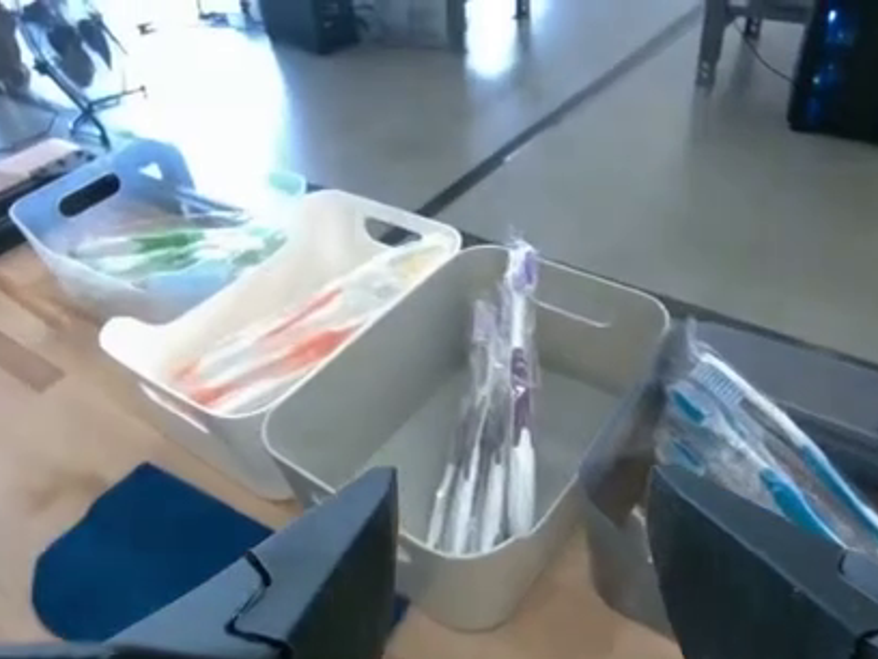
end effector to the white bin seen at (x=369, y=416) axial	27.4 centimetres.
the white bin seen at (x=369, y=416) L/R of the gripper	Left.
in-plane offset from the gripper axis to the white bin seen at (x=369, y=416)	Left: 7.0 centimetres, down: 10.5 centimetres.
